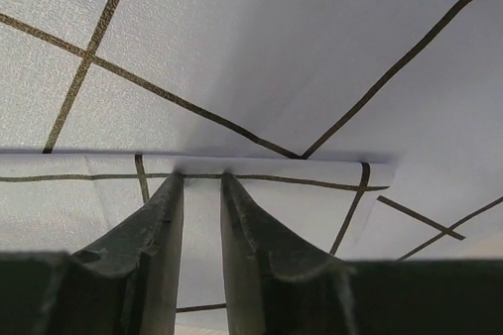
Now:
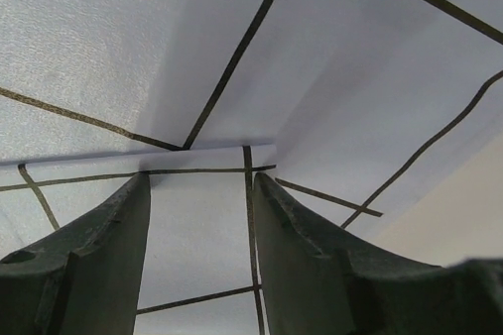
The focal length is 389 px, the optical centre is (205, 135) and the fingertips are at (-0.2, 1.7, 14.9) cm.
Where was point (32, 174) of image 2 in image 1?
[146, 166]
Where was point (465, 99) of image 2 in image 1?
out of view
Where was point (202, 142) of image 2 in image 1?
[322, 154]
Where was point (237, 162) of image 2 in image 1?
[353, 179]
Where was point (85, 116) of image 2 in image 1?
[218, 116]
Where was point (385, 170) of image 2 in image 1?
[482, 199]
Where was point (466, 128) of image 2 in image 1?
out of view
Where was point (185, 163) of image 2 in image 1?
[299, 171]
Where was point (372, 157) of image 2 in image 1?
[477, 183]
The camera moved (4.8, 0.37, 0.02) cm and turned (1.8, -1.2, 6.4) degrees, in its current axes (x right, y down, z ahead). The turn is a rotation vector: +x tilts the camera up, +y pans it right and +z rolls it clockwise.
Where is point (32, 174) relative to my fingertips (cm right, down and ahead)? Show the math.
Match in image 1: (146, 166)
Lens distortion: small
Without the rotation = (146, 166) rotated by (-1.8, 1.2, -6.4) degrees = (159, 184)
Parallax in x = 159 - 32 = 127 px
Pixels from centre = 159 - 205 = -46 px
Depth = (focal length · move right - pixels from centre · move ahead) / parallax = (389 · 4.8 - (-46) · 0.02) / 127 = (1867.2 - (-0.92)) / 127 = 1868.12 / 127 = 14.7 cm
Right of the camera = (x - centre x) · depth / focal length = (32 - 205) · 14.7 / 389 = -6.5 cm
Down from the camera = (y - centre y) · depth / focal length = (174 - 135) · 14.7 / 389 = 1.5 cm
From the fingertips = (right, down, depth) - fingertips = (-6.5, 1.5, 14.7) - (-0.2, 1.7, 14.9) = (-6.3, -0.2, -0.2) cm
If I closed now, would that point be between the fingertips? no
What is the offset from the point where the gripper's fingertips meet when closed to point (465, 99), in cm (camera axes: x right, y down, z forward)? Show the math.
Match in image 1: out of view, so can't triangulate
Depth by eye ≈ 13.4 cm
Right of the camera ≈ 9.1 cm
Down from the camera ≈ -1.3 cm
From the fingertips = (right, down, depth) - fingertips = (9.1, -1.3, 13.4) - (-0.2, 1.7, 14.9) = (9.3, -3.0, -1.5) cm
If I closed now, would that point be between the fingertips? no
